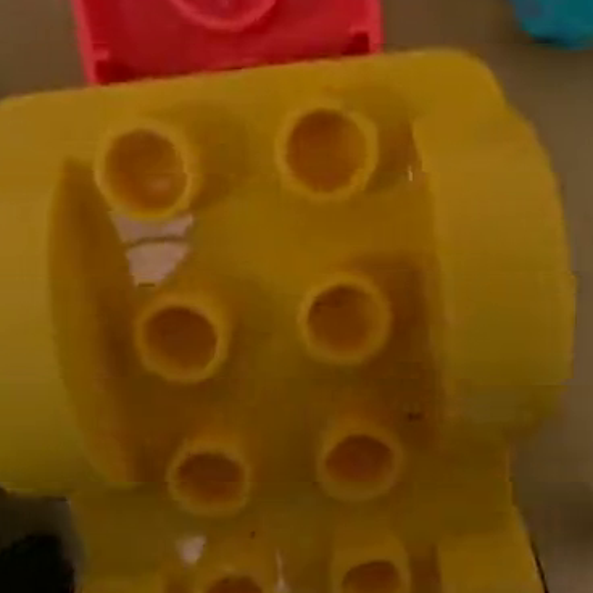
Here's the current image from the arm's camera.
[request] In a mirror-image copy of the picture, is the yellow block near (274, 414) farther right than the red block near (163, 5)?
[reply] No
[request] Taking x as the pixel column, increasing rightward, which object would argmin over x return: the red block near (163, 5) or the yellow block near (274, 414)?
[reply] The red block
